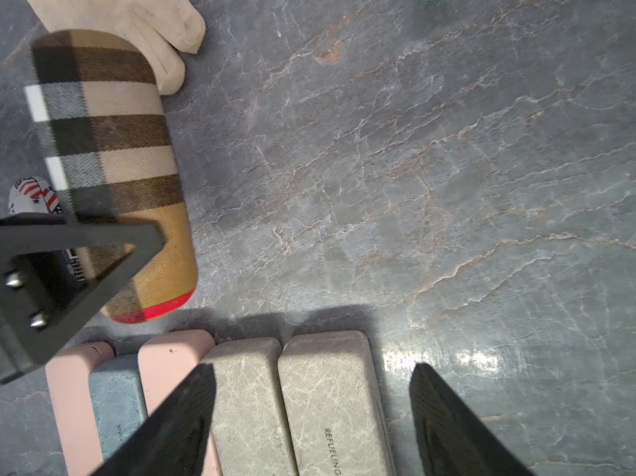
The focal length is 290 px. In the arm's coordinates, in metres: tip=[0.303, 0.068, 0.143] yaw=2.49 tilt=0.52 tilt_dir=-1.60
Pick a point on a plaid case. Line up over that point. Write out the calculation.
Plaid case: at (95, 104)
Where the gripper would land: (365, 281)
Gap right in the picture ≈ -0.121 m
Gap up in the picture ≈ 0.101 m
Picture right, in the arm's axes = (cos(yaw), sin(yaw)) = (cos(2.49), sin(2.49)) = (-0.795, 0.606)
Picture up, in the arm's axes = (-sin(yaw), cos(yaw)) = (-0.606, -0.795)
Move = gap right × picture right + gap up × picture up = -0.121 × (-0.795, 0.606) + 0.101 × (-0.606, -0.795) = (0.035, -0.154) m
Goal = tip + move = (0.303, 0.068) + (0.035, -0.154) = (0.338, -0.086) m
Length of the move = √(0.035² + (-0.154)²) = 0.158 m
Already lined up (within 0.02 m)? 0.158 ≥ 0.02, so no
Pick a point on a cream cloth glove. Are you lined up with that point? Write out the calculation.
Cream cloth glove: at (123, 0)
Where the gripper would land: (365, 281)
Gap right in the picture ≈ -0.222 m
Gap up in the picture ≈ 0.228 m
Picture right, in the arm's axes = (cos(yaw), sin(yaw)) = (cos(2.49), sin(2.49)) = (-0.795, 0.606)
Picture up, in the arm's axes = (-sin(yaw), cos(yaw)) = (-0.606, -0.795)
Move = gap right × picture right + gap up × picture up = -0.222 × (-0.795, 0.606) + 0.228 × (-0.606, -0.795) = (0.038, -0.316) m
Goal = tip + move = (0.303, 0.068) + (0.038, -0.316) = (0.341, -0.248) m
Length of the move = √(0.038² + (-0.316)²) = 0.318 m
Lined up (within 0.02 m)? 0.318 ≥ 0.02, so no
